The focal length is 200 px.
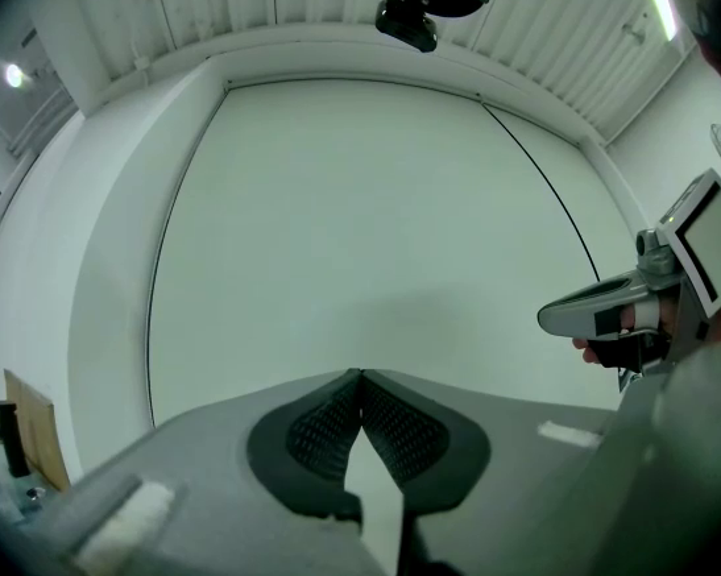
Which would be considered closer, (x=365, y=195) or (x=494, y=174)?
(x=365, y=195)

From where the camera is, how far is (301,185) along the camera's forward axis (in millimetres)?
527

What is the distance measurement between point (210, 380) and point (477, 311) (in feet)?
2.190

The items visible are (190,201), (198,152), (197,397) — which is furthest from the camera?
(198,152)

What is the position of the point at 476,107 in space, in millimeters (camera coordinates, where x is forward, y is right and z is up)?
(890, 766, 1152)

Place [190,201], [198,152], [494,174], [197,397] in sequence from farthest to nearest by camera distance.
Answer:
[494,174], [198,152], [190,201], [197,397]

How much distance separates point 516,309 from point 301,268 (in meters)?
0.605

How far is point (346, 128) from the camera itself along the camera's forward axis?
633mm

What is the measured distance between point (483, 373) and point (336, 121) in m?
0.988

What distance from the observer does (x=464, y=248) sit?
0.530 metres

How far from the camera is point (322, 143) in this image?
0.592 m

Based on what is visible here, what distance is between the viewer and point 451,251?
1.711 feet

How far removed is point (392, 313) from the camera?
45.4 centimetres

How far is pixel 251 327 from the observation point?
406 millimetres

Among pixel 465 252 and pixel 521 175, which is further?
pixel 521 175

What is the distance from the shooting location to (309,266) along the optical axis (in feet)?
1.511

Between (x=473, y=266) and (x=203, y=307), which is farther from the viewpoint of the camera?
(x=473, y=266)

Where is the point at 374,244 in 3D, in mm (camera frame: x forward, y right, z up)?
(498, 37, 111)

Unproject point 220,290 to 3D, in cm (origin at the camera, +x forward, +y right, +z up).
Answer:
(41.8, -33.5, -1.0)

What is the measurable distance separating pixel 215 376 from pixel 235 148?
746 millimetres

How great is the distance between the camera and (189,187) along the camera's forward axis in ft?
1.592

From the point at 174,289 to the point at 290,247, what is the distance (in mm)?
333

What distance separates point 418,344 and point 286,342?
0.293 metres
